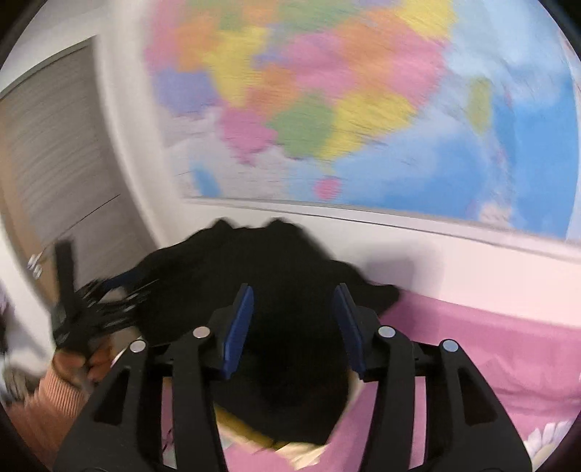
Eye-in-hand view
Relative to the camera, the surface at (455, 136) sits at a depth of 13.1 centimeters.
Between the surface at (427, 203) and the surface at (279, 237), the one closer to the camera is the surface at (427, 203).
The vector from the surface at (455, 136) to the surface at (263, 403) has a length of 25.8 centimeters.
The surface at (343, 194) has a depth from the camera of 24.5 centimeters.
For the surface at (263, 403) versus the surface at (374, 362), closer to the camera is the surface at (374, 362).
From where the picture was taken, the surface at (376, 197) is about 21.8 centimeters away.
